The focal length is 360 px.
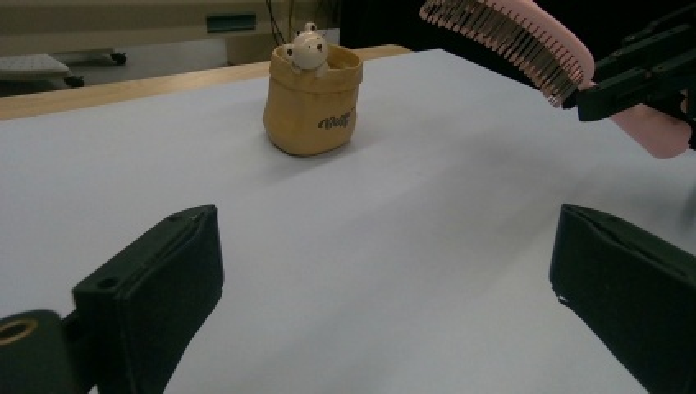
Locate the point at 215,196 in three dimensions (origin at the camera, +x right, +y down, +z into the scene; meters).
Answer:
(-0.097, -0.001, 0.261)

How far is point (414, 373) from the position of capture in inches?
7.04

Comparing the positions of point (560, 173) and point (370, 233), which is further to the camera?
point (560, 173)

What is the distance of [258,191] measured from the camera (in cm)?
27.2

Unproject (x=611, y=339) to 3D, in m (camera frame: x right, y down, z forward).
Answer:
(0.055, 0.030, 0.074)

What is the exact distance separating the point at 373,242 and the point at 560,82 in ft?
0.534

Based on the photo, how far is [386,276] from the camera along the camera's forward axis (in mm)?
225

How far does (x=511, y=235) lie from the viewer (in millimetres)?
274

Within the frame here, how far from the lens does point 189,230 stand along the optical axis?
7.7 cm

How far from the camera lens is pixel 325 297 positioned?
206 millimetres

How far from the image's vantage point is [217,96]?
0.387 meters

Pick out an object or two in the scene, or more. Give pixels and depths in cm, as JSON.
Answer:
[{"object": "matt tan paper-like pouch", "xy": [312, 102], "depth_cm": 28.4}, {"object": "small figurine", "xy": [306, 51], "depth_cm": 25.3}]

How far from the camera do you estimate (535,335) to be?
0.206 m

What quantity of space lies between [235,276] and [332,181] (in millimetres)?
117

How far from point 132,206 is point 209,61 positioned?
6.656 ft

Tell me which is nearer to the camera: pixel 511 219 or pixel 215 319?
pixel 215 319

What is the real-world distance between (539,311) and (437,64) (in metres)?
0.464

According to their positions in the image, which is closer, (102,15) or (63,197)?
(63,197)
